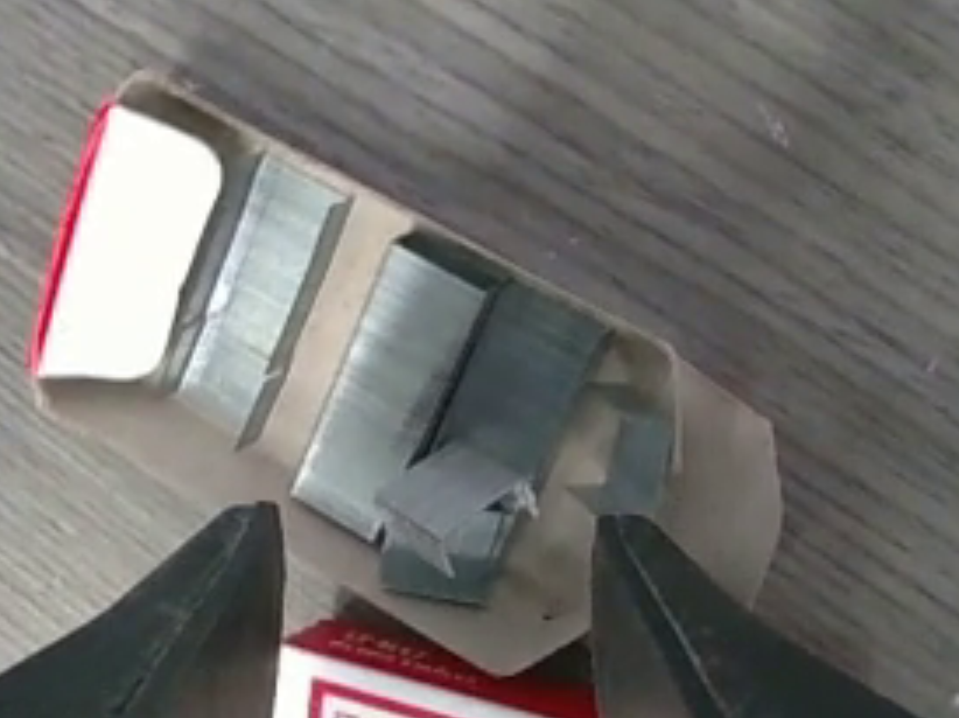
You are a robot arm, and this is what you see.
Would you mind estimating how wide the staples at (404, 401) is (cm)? roughly 1.2 cm
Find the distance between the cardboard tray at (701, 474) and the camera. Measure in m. roughly 0.152 m
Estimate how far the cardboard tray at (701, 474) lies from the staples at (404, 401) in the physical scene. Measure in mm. roughly 35 mm
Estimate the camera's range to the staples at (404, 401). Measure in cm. roughly 15.8 cm
